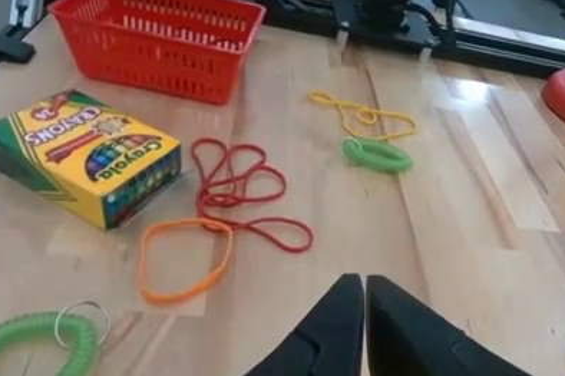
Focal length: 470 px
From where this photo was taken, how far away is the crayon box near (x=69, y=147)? 0.284 m.
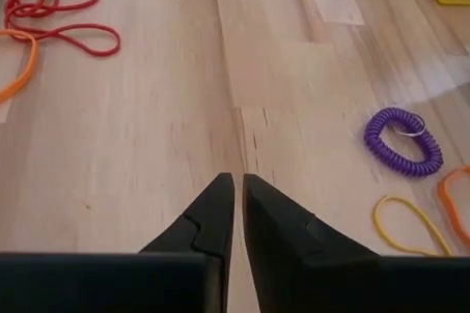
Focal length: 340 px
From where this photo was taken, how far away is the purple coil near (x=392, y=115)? 0.237 m.
